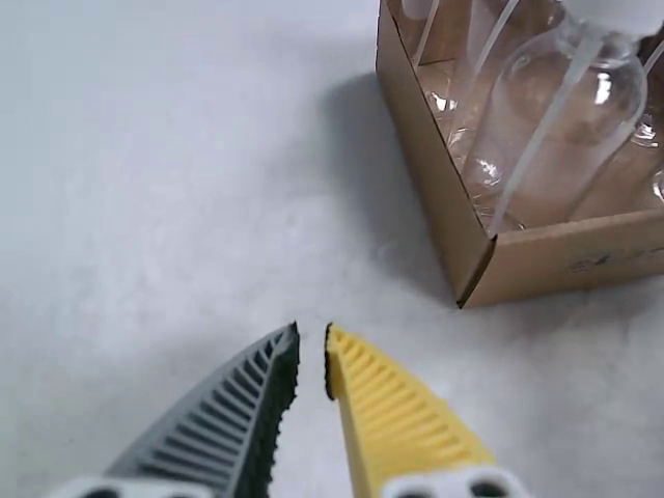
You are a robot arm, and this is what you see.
- the surface at (18, 169) compared to the surface at (462, 286), nearer: The surface at (462, 286).
- true distance the surface at (636, 381) to the surface at (130, 60): 0.330 m.
- Distance (the surface at (477, 424), the surface at (465, 387)): 0.015 m.
- the surface at (591, 267) → the surface at (18, 169) length: 0.290 m.
- the surface at (591, 267) camera distance: 0.194 m.
